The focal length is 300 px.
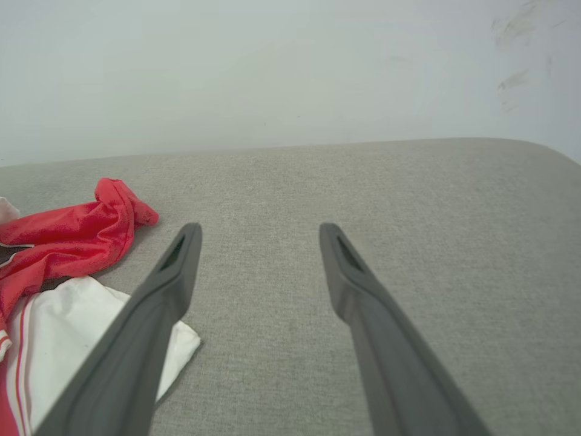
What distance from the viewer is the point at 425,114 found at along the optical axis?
1.880 ft

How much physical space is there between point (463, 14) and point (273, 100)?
327 mm

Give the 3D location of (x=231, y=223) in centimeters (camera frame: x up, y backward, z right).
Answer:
(-0.5, -28.8, -5.9)

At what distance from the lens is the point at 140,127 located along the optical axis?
591mm

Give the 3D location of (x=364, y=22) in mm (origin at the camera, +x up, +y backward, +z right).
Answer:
(313, -477, 117)

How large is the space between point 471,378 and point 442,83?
50.8 centimetres

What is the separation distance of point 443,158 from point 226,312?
318 millimetres

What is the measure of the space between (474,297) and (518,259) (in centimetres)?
6.1

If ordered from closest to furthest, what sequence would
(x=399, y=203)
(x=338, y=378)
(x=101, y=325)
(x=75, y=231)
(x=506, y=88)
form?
(x=338, y=378), (x=101, y=325), (x=75, y=231), (x=399, y=203), (x=506, y=88)

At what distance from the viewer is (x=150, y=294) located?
0.237ft

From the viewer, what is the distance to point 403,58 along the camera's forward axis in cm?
51.2

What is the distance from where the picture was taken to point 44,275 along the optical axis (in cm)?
21.4

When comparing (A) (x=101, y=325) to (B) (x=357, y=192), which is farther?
(B) (x=357, y=192)

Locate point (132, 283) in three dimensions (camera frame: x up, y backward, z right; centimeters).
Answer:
(-5.6, -23.7, -13.3)

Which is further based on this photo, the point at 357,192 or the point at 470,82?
the point at 470,82

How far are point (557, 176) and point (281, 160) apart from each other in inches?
12.30

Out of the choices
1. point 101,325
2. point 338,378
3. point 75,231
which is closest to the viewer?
point 338,378

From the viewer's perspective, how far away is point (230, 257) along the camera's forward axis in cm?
25.5

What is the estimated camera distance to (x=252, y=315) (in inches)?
8.41

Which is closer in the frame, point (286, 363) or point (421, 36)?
point (286, 363)

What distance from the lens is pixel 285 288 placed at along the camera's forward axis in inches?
9.06

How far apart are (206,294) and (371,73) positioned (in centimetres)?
48.1

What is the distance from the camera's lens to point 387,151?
0.406 meters
